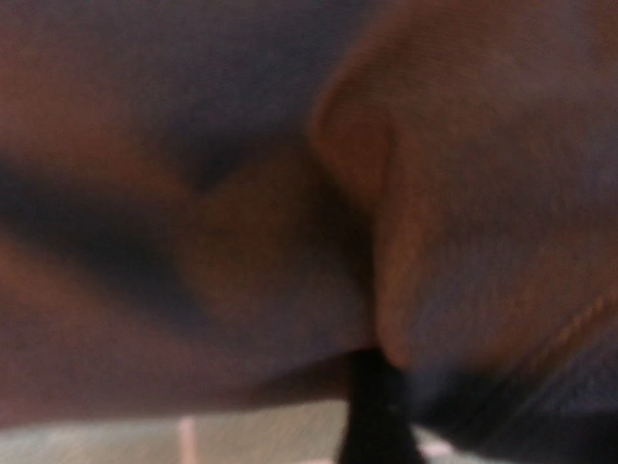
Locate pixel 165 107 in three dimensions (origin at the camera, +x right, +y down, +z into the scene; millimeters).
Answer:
(-24, -21, 98)

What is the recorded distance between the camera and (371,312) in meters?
0.120

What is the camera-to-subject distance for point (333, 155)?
0.107 metres

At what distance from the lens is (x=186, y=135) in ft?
0.331

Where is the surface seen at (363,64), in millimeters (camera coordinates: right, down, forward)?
(9, -28, 100)

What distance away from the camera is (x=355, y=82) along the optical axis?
102mm

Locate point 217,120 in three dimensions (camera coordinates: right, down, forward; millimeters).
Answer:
(-16, -19, 101)

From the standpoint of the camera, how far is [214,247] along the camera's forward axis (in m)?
0.110

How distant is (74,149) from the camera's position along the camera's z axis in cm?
9.9

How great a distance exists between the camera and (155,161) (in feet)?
0.335

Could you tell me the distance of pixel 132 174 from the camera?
4.03 inches

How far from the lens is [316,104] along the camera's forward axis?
0.102m
